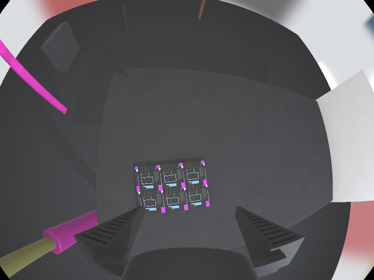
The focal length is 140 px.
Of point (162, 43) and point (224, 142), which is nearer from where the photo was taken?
point (224, 142)

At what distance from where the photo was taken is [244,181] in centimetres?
37.6

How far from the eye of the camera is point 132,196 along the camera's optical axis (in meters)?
0.32

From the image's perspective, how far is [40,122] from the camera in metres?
1.06

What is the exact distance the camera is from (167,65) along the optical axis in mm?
1490

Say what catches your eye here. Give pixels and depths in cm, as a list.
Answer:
- book [172,187]: 33.5 cm

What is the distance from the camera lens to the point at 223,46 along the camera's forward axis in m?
1.76

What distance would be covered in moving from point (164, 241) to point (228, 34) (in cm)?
276.7

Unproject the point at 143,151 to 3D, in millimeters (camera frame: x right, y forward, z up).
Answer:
(-114, 357, -30)

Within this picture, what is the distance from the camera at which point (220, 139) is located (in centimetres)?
39.9

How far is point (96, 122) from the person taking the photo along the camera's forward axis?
1197 millimetres

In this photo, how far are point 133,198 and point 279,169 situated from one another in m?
0.47

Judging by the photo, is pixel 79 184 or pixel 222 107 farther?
pixel 79 184

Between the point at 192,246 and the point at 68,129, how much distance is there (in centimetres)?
156.7

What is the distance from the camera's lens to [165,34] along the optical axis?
1664mm

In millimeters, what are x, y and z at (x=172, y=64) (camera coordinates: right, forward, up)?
(-172, 1508, 914)

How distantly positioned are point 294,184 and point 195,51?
6.085ft

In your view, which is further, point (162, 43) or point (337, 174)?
point (162, 43)
